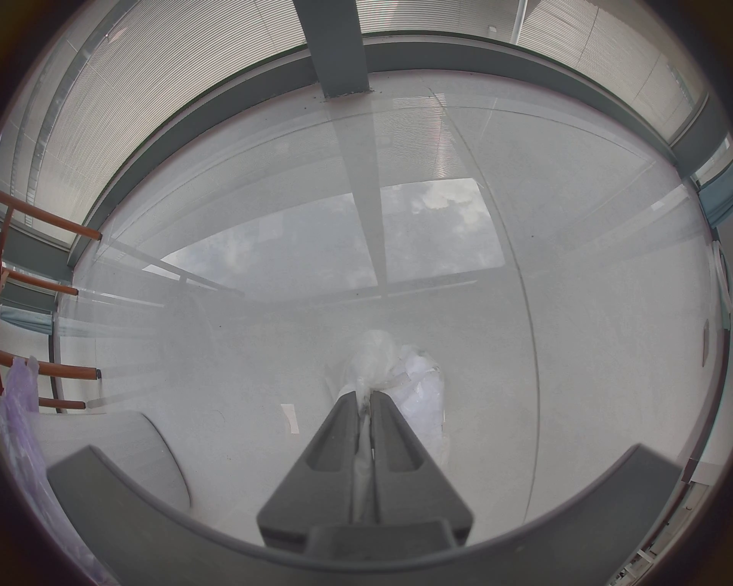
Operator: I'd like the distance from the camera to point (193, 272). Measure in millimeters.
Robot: About 172 millimeters
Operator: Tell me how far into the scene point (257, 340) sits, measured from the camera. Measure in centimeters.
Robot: About 14.9 centimeters
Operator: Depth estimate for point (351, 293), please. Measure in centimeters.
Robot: About 14.5 centimeters
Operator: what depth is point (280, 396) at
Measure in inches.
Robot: About 5.4 inches
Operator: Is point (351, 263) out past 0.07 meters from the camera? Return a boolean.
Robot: True
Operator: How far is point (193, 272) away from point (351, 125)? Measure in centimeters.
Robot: About 23.8 centimeters
